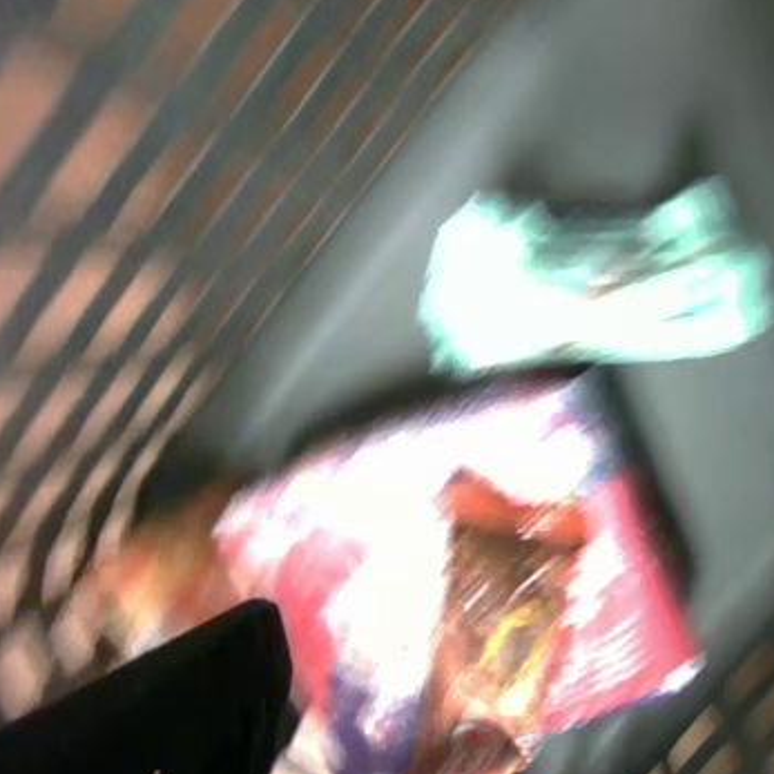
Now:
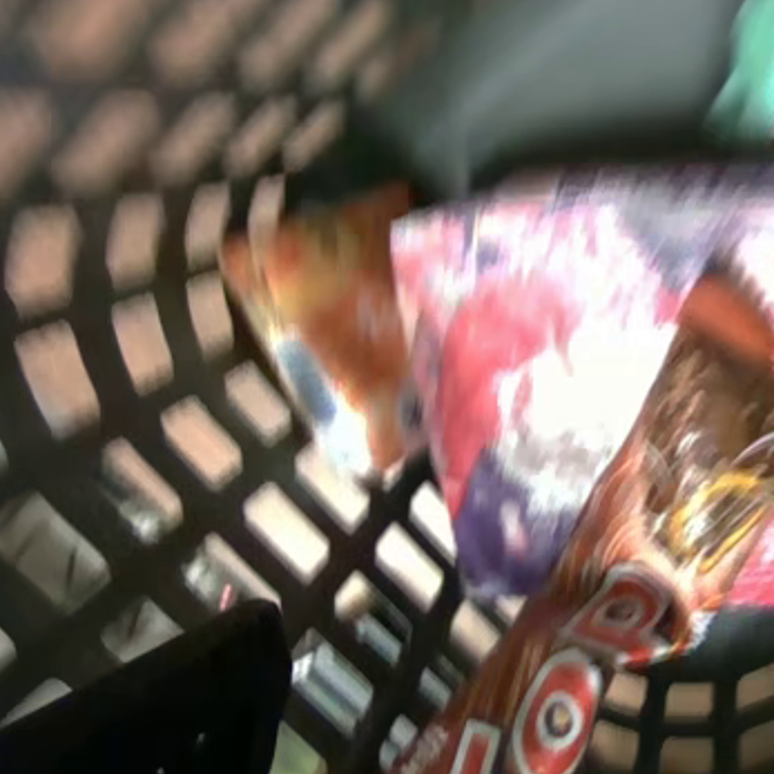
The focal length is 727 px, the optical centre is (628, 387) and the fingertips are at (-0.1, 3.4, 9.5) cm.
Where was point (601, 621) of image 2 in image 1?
out of view
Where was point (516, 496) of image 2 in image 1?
[364, 702]
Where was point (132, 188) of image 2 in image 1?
[8, 545]
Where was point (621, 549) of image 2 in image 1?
[454, 711]
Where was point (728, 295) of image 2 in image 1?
[470, 486]
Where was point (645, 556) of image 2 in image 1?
[472, 708]
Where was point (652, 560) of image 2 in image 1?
[477, 709]
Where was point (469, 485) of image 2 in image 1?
[325, 707]
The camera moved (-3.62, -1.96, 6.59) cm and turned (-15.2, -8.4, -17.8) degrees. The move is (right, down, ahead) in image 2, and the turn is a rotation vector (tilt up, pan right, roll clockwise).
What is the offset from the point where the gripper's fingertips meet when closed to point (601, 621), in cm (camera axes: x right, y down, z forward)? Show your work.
In image 1: out of view, so can't triangulate
Depth by eye ≈ 17.0 cm
Right of the camera = (x − centre x) × depth / focal length = (601 − 628) × 17.0 / 727 = -0.6 cm
Down from the camera = (y − centre y) × depth / focal length = (621 − 387) × 17.0 / 727 = 5.5 cm
From the fingertips = (right, down, depth) − fingertips = (-0.6, 5.5, 17.0) − (-0.1, 3.4, 9.5) = (-0.5, 2.1, 7.5) cm
Is that point where the fingertips would close? no
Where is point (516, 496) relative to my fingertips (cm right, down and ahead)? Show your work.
In image 1: (364, 702)
Lens distortion: small
Corrected for the turn = (364, 702) rotated by (15.2, 8.4, 17.8) degrees = (444, 418)
Disparity in y = 418 − 496 = -78 px
Pixels from centre = 418 − 387 = 31 px
Depth = (focal length × move down − pixels from centre × move ahead) / disparity = (727 × (-1.96) − 31 × 6.59) / (-78) = (-1424.92 − 204.29) / (-78) = -1629.21 / (-78) = 20.9 cm
Right of the camera = (x − centre x) × depth / focal length = (516 − 628) × 20.9 / 727 = -3.2 cm
Down from the camera = (y − centre y) × depth / focal length = (496 − 387) × 20.9 / 727 = 3.1 cm
From the fingertips = (right, down, depth) − fingertips = (-3.2, 3.1, 20.9) − (-0.1, 3.4, 9.5) = (-3.1, -0.3, 11.4) cm
Is that point where the fingertips would close? no
